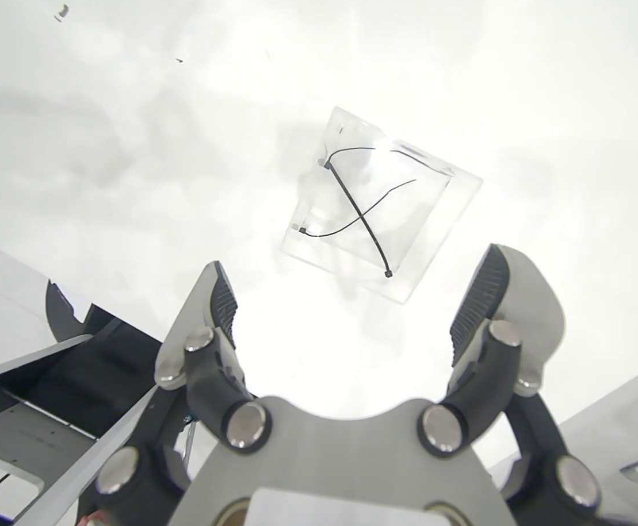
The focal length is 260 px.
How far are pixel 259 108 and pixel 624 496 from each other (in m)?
2.214

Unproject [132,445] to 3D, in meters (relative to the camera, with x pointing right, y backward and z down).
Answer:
(-0.045, -0.073, 0.045)

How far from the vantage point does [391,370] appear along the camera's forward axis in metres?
0.249

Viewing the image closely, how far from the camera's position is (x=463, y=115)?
0.152 meters

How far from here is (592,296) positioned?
0.185m

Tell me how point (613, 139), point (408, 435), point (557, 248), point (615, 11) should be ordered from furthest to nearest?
point (557, 248) → point (613, 139) → point (615, 11) → point (408, 435)

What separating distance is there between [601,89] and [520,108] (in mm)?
46

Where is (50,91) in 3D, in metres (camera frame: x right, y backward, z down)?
(-0.191, -0.197, -0.124)

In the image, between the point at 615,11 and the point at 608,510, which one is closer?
the point at 615,11

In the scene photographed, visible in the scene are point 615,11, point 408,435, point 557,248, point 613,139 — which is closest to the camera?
point 408,435

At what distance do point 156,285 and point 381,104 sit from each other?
0.801 feet

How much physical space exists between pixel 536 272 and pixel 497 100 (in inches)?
5.26

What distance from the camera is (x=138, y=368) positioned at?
645 millimetres

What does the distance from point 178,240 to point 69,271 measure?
0.379 ft

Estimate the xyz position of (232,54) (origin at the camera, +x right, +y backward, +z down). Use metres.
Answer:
(-0.055, -0.165, -0.136)

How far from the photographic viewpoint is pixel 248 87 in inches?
6.73

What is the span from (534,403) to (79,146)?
0.308 metres

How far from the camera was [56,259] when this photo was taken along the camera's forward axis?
0.260m

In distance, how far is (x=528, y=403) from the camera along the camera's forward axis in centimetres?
6.8

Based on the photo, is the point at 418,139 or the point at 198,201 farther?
the point at 198,201

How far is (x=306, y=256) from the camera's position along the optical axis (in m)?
0.216

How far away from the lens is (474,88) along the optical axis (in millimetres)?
145
